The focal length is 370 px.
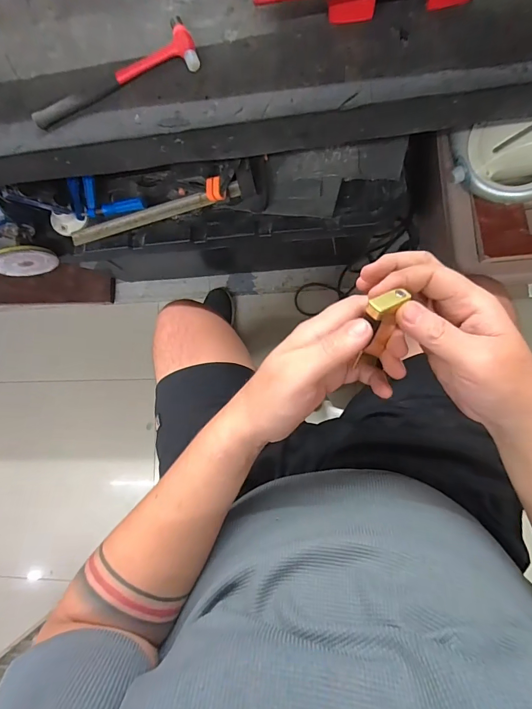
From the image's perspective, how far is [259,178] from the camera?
0.73 metres

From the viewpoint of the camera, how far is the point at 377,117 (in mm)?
376

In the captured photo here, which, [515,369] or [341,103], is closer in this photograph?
[515,369]

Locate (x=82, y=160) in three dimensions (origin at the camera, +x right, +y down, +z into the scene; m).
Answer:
(-0.214, -0.227, 0.426)

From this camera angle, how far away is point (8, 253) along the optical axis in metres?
0.70

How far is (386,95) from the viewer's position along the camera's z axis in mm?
336

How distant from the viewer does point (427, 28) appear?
13.05 inches

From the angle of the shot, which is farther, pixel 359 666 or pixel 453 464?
pixel 453 464

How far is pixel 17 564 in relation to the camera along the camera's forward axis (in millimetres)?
1255

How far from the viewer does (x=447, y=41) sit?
0.33m

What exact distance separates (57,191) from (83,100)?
445mm

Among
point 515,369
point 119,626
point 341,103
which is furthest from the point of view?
point 341,103

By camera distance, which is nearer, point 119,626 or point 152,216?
point 119,626

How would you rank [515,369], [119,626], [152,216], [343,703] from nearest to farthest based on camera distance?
[343,703]
[515,369]
[119,626]
[152,216]

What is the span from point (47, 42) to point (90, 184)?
416mm

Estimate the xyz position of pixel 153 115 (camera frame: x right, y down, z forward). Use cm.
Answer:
(-11.2, -23.9, 36.6)

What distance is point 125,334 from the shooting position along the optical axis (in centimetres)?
136.4

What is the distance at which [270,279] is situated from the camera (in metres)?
1.10

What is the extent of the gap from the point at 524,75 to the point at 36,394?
4.802ft

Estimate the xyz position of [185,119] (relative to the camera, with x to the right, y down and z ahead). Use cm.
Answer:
(-7.9, -23.2, 36.0)

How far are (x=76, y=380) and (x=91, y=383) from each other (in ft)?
0.16

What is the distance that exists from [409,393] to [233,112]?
0.39 m

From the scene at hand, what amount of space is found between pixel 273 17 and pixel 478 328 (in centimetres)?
35.8
